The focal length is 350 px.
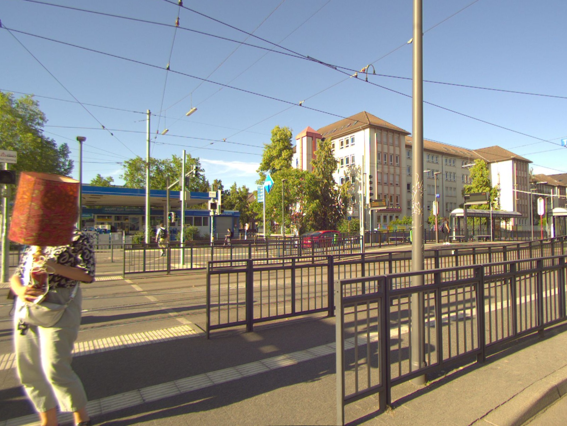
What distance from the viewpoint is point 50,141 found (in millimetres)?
48102

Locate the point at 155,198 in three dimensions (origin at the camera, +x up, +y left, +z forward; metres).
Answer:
(1.68, 15.43, 43.73)

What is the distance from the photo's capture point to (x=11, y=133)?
136 ft

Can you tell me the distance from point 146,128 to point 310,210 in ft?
72.1

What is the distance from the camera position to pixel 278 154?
6332 centimetres

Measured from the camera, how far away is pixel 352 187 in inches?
2273

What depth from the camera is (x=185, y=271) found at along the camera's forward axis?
11.4 m

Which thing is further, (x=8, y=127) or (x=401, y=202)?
(x=401, y=202)

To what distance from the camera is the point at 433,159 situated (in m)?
72.5

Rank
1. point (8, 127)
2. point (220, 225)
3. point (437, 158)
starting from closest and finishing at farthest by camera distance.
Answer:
point (8, 127), point (220, 225), point (437, 158)

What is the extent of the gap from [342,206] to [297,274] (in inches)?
1791

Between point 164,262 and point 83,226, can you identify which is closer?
point 83,226

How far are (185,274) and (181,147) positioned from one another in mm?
5717

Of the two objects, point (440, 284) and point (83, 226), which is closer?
point (83, 226)

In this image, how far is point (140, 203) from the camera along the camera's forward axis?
5082cm

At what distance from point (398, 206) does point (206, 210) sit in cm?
3127

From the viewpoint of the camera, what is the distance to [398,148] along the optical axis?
5819 centimetres

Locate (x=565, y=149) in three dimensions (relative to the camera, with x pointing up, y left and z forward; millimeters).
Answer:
(3004, -13983, 16347)

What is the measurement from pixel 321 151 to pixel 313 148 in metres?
10.4

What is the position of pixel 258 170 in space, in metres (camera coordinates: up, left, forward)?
(7.87, 4.72, 67.85)

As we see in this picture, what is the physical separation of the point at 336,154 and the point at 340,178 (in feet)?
20.8

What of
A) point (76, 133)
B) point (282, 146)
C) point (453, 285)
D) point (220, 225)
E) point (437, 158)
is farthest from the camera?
point (437, 158)

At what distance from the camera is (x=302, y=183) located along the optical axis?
45885mm
